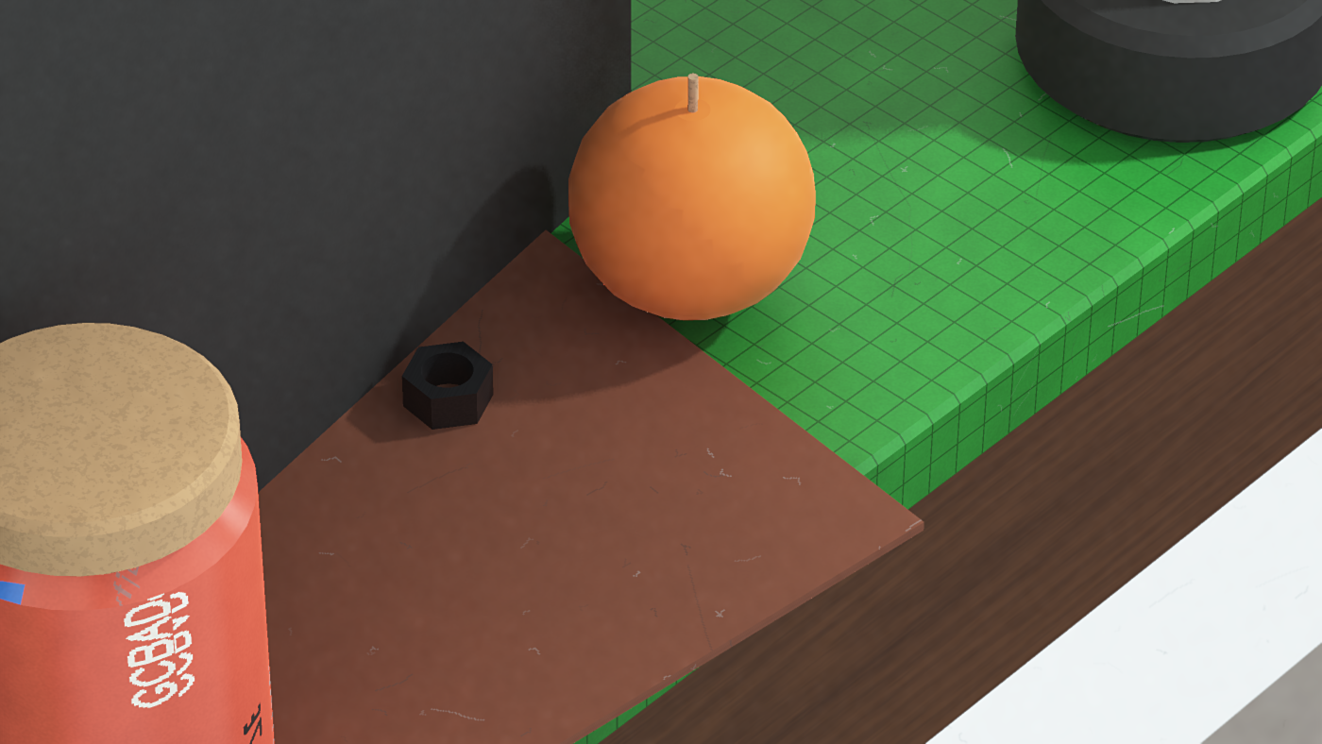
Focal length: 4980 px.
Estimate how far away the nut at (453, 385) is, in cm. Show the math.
Actual size ≈ 2.2 cm
Edge pixels: (402, 385), (492, 385)
Apparent size = 492 − 402 = 90 px
Distance from the camera = focal length × actual size / apparent size = 4980 × 2.2 / 90 = 121.7 cm
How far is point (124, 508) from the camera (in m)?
1.008
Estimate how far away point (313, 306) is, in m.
1.173
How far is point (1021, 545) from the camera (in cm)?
237.1
